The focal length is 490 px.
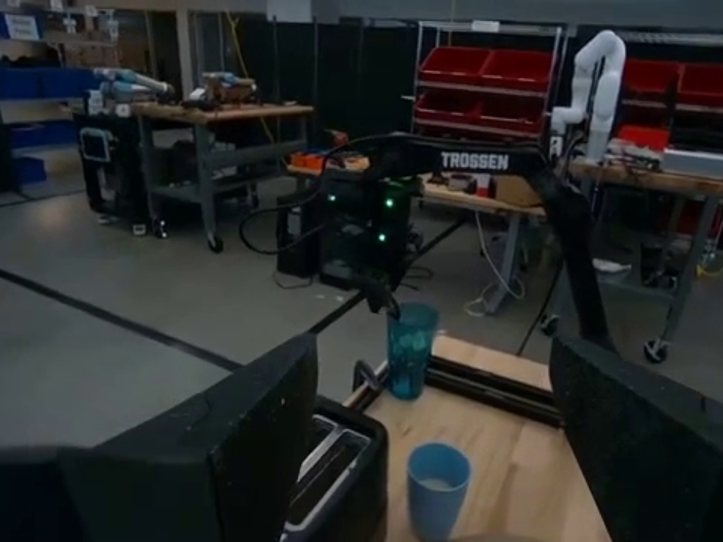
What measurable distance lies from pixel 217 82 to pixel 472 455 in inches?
168.01

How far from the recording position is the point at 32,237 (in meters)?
4.032

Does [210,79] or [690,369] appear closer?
[690,369]

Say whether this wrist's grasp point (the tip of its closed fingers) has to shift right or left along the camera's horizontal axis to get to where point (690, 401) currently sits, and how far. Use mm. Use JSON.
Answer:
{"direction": "right", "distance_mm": 31}

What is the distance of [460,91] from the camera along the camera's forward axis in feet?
15.245

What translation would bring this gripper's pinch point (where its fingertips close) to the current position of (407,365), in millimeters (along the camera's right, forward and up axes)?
(61, 726, -142)

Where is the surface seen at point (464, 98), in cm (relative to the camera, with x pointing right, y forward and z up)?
(99.7, 463.8, 165.8)

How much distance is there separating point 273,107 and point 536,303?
277.6cm

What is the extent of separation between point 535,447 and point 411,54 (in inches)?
190.05

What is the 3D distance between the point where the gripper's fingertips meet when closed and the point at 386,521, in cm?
55.7

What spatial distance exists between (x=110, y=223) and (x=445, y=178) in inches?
116.62

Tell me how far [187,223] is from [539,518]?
428.9 cm

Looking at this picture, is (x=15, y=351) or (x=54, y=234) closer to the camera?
(x=15, y=351)

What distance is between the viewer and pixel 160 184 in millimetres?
3997

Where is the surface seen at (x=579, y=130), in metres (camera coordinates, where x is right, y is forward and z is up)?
(1.176, 2.548, 0.760)

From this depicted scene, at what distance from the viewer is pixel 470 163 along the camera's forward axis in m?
0.664

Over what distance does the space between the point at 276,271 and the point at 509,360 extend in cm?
275.5

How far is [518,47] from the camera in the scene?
4.569 metres

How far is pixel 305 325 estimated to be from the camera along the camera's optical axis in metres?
2.873

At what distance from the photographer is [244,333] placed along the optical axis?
9.125 feet

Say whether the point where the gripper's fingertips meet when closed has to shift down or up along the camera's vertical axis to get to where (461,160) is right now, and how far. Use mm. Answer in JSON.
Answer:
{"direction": "up", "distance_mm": 172}

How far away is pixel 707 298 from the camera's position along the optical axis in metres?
3.391

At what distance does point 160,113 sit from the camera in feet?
11.947

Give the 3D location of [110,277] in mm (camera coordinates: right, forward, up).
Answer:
(-1679, 3405, -47)

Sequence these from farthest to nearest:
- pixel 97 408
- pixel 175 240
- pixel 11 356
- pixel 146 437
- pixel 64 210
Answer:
1. pixel 64 210
2. pixel 175 240
3. pixel 11 356
4. pixel 97 408
5. pixel 146 437

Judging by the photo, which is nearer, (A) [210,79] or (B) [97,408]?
(B) [97,408]

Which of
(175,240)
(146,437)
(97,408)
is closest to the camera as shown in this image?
(146,437)
